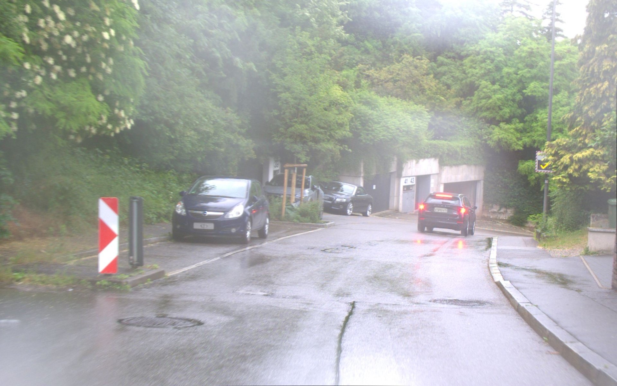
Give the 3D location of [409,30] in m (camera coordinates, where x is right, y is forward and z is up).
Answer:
(7.09, 75.89, 10.88)

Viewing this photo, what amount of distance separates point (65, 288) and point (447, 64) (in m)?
61.4

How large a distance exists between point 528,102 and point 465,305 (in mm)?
56847

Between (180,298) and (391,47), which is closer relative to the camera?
(180,298)

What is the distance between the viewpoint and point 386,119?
55.3 metres

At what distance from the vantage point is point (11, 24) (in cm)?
1730

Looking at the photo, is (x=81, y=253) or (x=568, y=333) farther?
(x=81, y=253)

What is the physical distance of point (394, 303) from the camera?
46.1 ft

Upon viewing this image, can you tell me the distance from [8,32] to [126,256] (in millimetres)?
5009

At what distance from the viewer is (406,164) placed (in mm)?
61021

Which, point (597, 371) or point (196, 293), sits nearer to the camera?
point (597, 371)

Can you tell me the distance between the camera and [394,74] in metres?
64.9

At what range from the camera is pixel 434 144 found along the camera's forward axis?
63324 millimetres

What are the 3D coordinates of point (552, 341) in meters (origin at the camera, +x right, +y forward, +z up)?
(2.44, 10.89, -1.49)

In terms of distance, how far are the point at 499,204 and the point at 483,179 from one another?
1.88 metres

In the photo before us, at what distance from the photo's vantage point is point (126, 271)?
47.3 ft

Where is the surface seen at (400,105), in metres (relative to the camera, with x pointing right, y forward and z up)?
(4.98, 58.19, 4.39)

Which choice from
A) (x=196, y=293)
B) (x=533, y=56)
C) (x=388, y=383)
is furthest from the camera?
(x=533, y=56)

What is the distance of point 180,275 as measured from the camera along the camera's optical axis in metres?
16.3

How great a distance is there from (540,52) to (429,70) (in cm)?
797

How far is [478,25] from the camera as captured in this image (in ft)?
240

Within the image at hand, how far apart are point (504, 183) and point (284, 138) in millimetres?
34577

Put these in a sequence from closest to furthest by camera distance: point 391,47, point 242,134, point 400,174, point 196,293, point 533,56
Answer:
point 196,293 → point 242,134 → point 400,174 → point 533,56 → point 391,47
